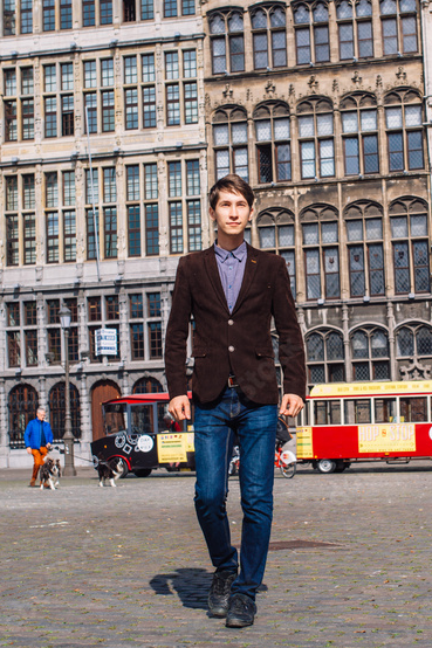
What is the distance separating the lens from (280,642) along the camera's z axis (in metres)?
6.25

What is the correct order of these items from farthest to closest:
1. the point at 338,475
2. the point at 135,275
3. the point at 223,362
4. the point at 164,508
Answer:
the point at 135,275, the point at 338,475, the point at 164,508, the point at 223,362

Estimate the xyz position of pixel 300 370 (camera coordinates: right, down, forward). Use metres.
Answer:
(0.49, 0.27, 7.01)

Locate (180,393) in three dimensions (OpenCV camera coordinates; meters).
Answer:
(-0.20, 0.39, 6.81)

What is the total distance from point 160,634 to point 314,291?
33.7 m

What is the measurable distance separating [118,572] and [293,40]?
33599mm

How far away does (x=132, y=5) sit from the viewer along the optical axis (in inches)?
1681

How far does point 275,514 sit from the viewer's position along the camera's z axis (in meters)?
15.6

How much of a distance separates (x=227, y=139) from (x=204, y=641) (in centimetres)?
3574

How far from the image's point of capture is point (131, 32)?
42.3 meters

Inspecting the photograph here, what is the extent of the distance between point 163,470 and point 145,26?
1556cm

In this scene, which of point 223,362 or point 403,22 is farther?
point 403,22

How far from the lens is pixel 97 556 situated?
10.6 metres

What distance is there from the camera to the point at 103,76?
42.7 m

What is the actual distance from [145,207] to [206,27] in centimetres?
662

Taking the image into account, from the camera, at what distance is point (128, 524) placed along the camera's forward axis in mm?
14284

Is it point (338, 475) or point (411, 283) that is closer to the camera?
point (338, 475)

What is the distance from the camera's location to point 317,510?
1604 centimetres

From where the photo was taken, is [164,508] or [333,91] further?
[333,91]

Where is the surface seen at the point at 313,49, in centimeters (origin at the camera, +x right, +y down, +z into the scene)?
(328, -929, 4030)

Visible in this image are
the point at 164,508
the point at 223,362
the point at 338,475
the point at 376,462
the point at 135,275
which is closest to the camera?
the point at 223,362

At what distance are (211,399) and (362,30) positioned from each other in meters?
34.9

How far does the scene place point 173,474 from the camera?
3478 centimetres
